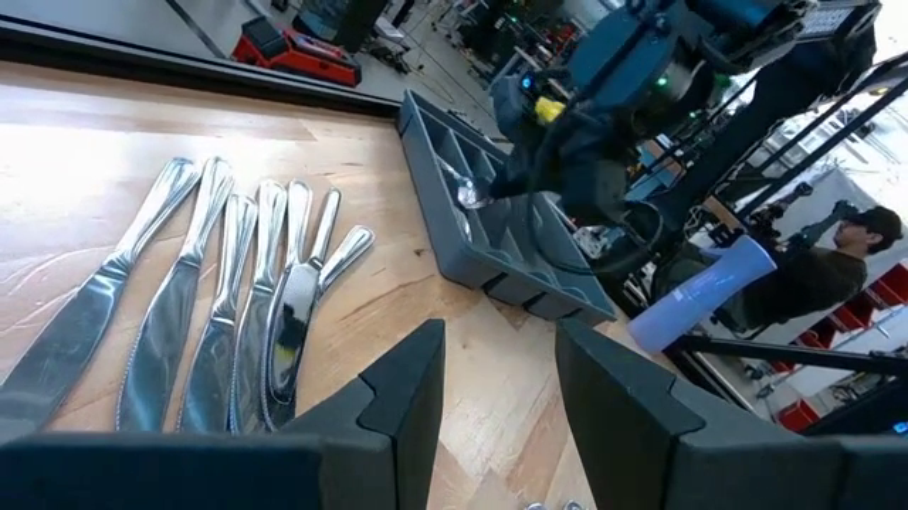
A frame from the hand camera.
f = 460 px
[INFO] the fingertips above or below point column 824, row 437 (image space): above
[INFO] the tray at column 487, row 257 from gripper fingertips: 27.3 centimetres
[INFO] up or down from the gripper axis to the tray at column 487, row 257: down
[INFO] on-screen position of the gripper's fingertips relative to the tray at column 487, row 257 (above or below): below
